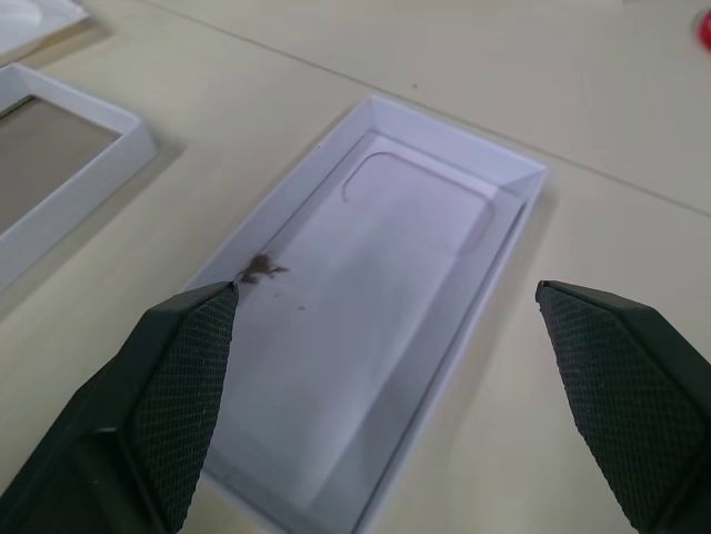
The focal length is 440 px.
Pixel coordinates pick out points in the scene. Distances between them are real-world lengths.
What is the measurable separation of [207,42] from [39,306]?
236 mm

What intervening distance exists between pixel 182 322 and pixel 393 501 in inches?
4.90

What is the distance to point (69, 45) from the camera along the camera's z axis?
33.5cm

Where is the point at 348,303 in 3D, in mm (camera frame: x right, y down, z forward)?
(-1, 18, 213)

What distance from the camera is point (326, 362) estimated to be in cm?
19.5

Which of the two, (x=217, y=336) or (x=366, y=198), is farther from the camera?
(x=366, y=198)

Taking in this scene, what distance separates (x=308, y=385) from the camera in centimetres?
18.9

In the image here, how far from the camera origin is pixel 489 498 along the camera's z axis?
0.160 meters

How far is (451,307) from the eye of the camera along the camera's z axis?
211mm

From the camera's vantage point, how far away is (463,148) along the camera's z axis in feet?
0.853

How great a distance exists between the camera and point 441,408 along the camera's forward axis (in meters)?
0.179

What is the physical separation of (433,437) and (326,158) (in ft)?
0.542

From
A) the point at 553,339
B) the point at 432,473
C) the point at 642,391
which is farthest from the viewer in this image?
the point at 432,473

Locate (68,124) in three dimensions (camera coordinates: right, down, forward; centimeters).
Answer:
(-18.1, -9.1, 27.9)

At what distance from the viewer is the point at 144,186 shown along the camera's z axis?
9.95 inches

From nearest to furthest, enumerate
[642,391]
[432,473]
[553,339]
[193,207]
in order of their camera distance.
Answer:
[642,391]
[553,339]
[432,473]
[193,207]

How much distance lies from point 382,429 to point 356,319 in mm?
53

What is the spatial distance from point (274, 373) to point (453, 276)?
10.0 cm

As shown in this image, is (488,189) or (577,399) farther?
(488,189)

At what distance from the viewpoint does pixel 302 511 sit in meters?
0.160

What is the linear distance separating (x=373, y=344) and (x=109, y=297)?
0.424 ft

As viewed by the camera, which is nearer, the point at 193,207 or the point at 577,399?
the point at 577,399

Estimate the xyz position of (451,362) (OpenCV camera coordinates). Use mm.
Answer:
(43, 41, 188)
